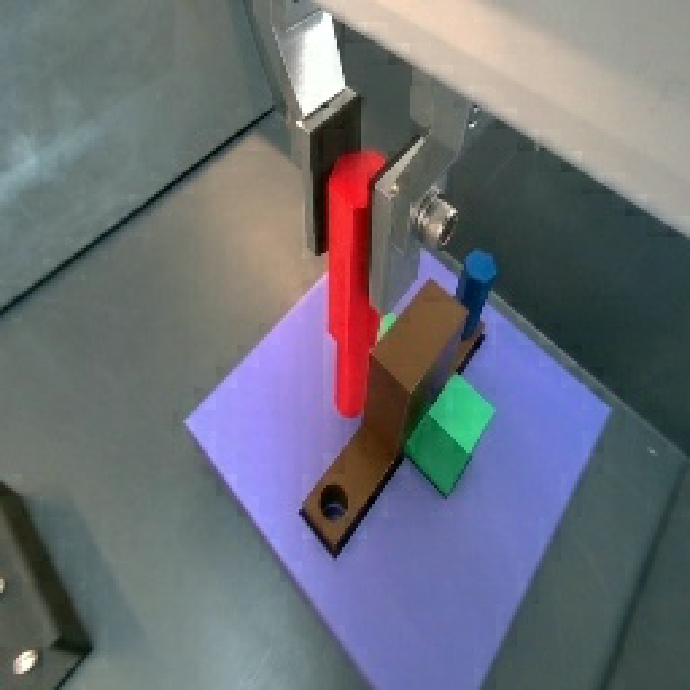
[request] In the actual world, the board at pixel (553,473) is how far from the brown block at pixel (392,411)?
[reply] Roughly 5.3 inches.
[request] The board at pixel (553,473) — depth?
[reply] About 11.8 inches from the camera.
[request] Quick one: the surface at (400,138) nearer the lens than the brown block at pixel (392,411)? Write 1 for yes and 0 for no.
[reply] 0
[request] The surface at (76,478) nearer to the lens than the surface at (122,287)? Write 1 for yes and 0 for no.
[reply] 1
